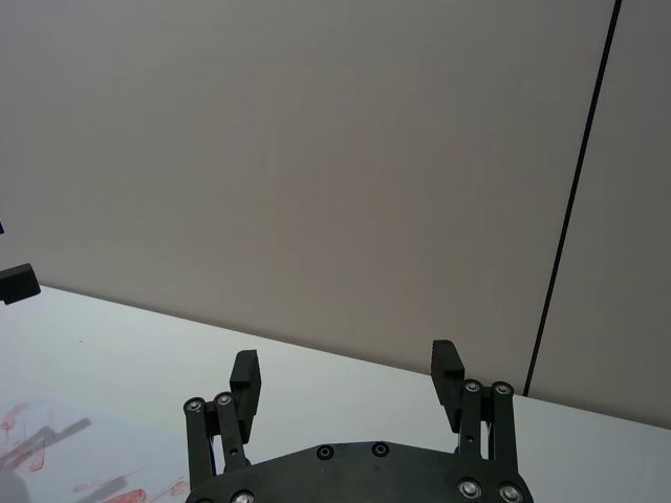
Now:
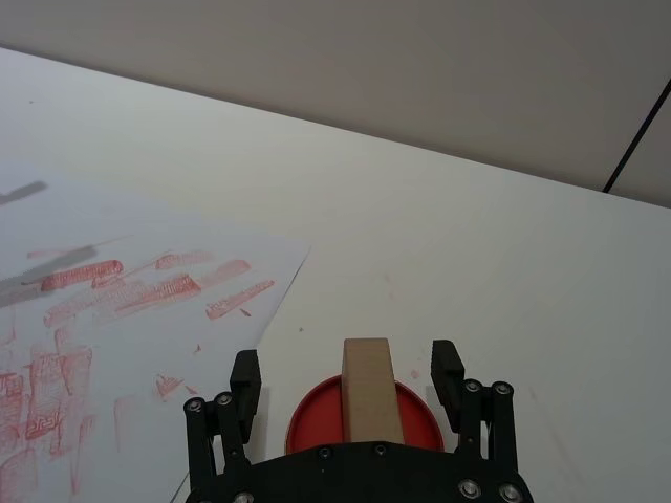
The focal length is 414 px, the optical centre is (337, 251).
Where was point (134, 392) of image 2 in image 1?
out of view
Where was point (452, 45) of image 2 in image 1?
[391, 293]
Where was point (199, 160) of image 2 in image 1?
[206, 390]
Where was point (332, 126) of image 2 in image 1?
[310, 346]
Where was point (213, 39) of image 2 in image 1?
[220, 287]
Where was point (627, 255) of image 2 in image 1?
[540, 453]
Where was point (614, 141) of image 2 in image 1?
[521, 355]
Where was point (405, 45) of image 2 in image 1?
[358, 293]
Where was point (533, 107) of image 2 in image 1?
[456, 332]
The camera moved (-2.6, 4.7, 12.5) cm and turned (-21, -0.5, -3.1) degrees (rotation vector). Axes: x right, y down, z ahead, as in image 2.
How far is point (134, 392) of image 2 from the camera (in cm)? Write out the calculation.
Match in image 1: out of view, so can't triangulate
Depth ≈ 19.8 cm
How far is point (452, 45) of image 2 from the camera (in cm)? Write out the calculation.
Match in image 1: (391, 293)
Lens distortion: small
Corrected for the turn = (391, 293) rotated by (21, 0.5, 3.1) degrees = (398, 142)
Shift in y = 142 - 45 = 97 px
Pixels from centre = 142 - 251 = -109 px
Depth = (focal length * move down - pixels from centre * move ahead) / shift = (414 * 4.7 - (-109) * 12.5) / 97 = (1945.8 - (-1362.5)) / 97 = 3308.3 / 97 = 34.1 cm
